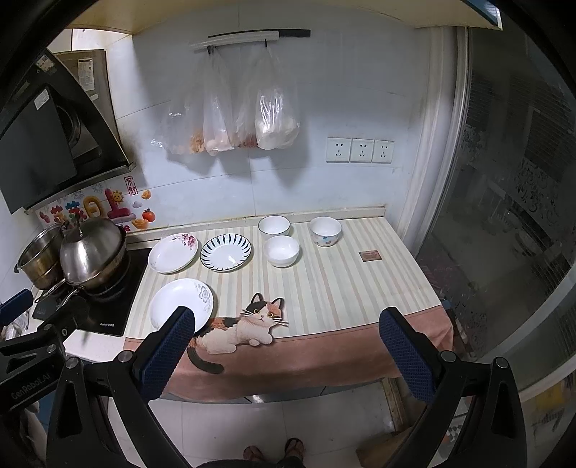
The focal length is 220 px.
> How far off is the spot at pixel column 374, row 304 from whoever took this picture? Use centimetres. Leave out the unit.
61.4
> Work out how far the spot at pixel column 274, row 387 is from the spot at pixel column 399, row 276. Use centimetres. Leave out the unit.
53.2
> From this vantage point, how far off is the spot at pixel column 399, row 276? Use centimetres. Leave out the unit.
68.9
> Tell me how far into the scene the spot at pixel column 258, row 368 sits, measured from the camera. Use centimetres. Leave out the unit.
48.5
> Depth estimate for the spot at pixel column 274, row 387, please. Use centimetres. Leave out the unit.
52.3
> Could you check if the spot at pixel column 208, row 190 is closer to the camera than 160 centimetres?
Yep.
